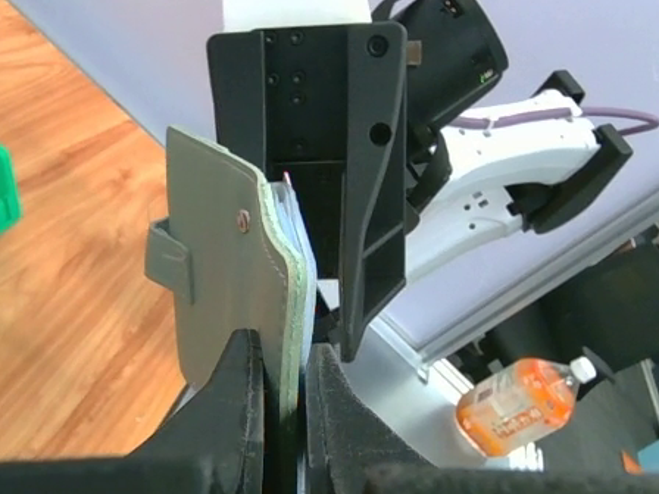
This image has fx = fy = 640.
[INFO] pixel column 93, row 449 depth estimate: 0.51 meters
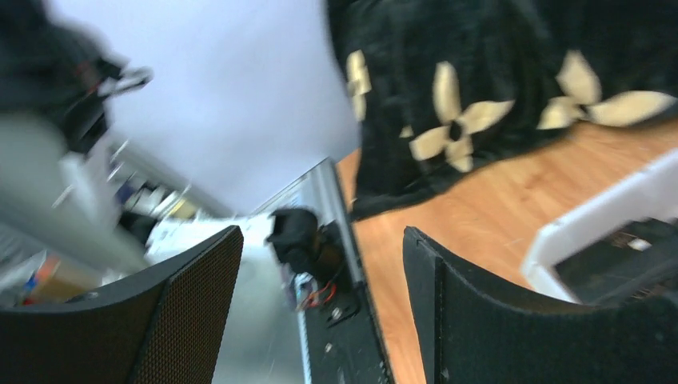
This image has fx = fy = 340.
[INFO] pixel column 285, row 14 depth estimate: 0.62 meters
